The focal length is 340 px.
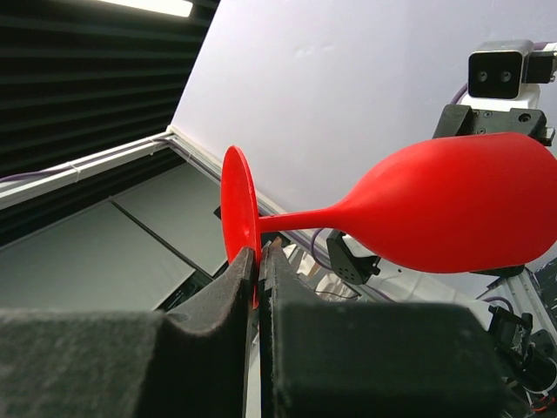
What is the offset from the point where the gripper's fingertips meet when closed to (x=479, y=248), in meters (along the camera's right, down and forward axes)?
(0.107, 0.001, 0.018)

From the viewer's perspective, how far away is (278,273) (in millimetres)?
105

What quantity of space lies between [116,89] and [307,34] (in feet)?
9.691

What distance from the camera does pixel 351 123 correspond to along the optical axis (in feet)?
2.639

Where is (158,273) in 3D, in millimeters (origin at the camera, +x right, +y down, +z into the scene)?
(-1246, 638, 3536)

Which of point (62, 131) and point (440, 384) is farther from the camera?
point (62, 131)

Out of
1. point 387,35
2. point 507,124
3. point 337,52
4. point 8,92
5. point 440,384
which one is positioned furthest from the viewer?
point 8,92

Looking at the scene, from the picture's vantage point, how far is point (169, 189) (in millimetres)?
4421

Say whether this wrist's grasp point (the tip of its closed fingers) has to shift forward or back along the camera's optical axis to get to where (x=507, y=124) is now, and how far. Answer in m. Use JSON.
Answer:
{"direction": "forward", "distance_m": 0.124}

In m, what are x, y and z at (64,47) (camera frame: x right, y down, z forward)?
(-1.588, -1.219, 2.506)

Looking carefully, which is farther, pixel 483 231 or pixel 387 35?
pixel 387 35

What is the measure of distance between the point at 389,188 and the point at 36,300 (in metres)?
3.493

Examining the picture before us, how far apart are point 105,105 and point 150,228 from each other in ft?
4.529

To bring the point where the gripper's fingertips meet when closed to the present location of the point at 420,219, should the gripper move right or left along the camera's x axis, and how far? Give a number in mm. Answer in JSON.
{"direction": "right", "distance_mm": 78}

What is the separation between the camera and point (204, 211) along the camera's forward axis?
4.408 meters

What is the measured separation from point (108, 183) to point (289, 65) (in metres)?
3.591

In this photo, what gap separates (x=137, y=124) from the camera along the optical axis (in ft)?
12.097

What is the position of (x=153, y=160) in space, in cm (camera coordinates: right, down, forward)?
(-158.6, -65.1, 431.3)

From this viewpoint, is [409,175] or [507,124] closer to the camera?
[409,175]

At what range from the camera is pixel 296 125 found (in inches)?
33.75

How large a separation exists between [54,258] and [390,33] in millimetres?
3483

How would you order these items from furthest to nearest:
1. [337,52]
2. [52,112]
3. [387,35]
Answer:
[52,112] > [337,52] > [387,35]

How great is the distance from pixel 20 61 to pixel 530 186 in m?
3.051

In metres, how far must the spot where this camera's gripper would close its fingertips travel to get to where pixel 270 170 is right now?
0.797

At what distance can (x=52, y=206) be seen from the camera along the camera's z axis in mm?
3366

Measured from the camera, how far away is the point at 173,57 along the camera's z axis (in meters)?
3.548

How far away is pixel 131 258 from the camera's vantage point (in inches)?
139.03
